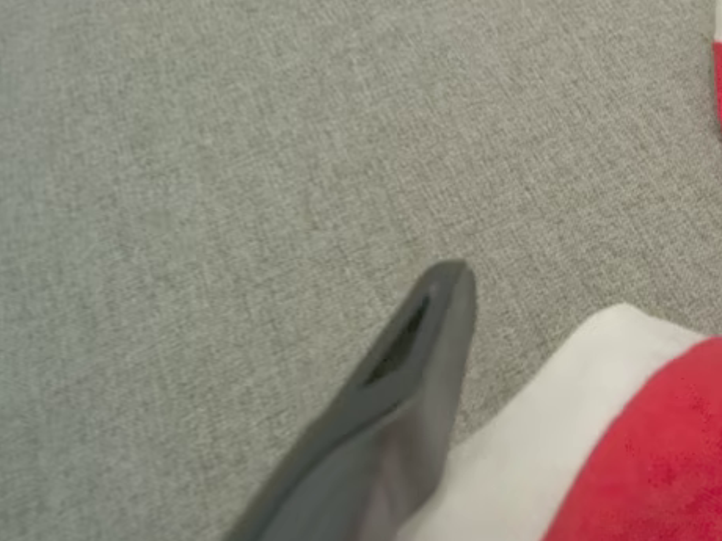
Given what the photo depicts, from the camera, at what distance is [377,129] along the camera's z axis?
0.717 ft

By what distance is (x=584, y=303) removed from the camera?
175 mm

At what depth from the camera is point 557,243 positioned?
0.18m

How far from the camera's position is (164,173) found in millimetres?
229

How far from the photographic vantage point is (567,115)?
20.6 cm

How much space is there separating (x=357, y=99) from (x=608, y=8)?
0.08m

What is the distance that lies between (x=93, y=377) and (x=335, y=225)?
6.3cm

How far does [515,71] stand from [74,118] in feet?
0.41

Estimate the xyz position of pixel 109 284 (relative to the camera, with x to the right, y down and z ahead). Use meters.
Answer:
(-0.059, 0.003, 0.214)

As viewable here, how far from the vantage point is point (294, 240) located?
0.675ft

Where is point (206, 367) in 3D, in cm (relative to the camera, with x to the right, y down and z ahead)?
(-3.3, 2.2, 19.4)

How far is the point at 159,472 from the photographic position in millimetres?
185

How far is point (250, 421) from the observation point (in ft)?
0.60

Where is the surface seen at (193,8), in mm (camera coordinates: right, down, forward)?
(-51, -83, 265)

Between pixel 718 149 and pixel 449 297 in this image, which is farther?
pixel 718 149

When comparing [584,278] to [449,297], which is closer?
[449,297]

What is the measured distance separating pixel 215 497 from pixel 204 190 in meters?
0.08

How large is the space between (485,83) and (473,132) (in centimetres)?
1.8

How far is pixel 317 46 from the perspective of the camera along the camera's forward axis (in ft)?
0.79

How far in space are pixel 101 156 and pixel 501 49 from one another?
0.11 m

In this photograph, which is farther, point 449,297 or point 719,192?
point 719,192
